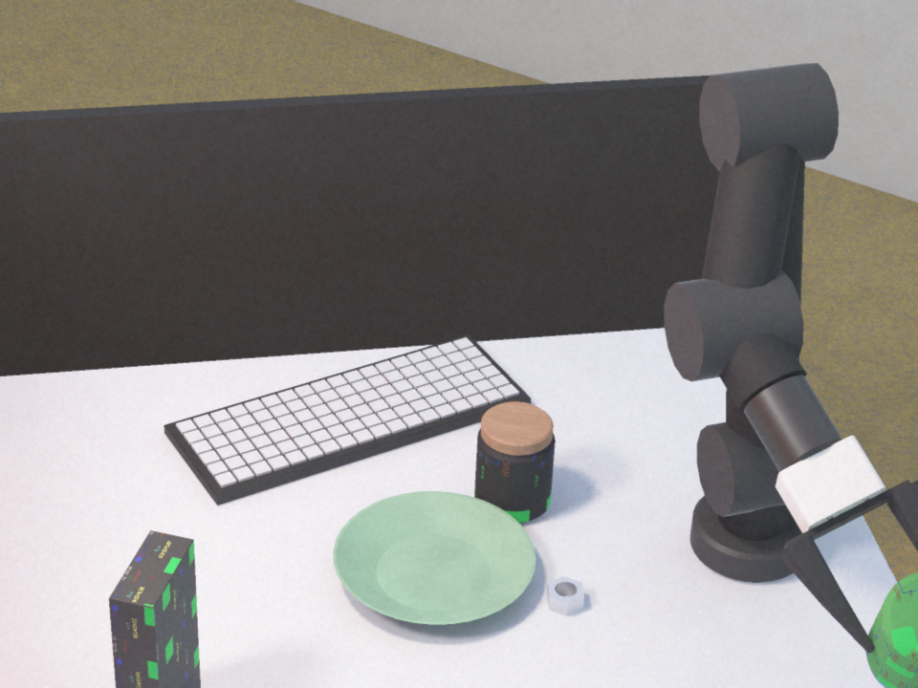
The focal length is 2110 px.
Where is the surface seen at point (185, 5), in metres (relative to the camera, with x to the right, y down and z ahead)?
(-0.637, -0.791, 4.927)

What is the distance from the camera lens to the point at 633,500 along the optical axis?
2.090m

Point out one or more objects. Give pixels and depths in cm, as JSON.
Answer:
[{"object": "nut", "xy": [567, 590], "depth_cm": 196.7}, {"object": "keyboard", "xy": [341, 419], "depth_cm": 215.2}]

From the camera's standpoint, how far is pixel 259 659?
1.886m

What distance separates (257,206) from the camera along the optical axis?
2419 mm

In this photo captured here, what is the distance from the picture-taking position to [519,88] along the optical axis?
7.890 feet

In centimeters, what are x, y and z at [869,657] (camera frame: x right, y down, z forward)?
(34.2, 26.2, 175.9)

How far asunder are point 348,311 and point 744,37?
205.0 cm

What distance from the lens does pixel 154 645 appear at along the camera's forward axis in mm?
1698

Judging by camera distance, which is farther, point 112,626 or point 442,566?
point 442,566

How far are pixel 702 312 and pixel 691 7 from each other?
2.701 meters

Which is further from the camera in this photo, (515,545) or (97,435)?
(97,435)

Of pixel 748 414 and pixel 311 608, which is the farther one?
pixel 311 608

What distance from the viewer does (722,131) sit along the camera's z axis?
183.5cm

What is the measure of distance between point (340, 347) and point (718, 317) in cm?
85.0

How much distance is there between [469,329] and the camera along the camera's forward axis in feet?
8.437

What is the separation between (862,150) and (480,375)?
2294 millimetres

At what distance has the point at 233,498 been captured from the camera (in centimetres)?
206.2
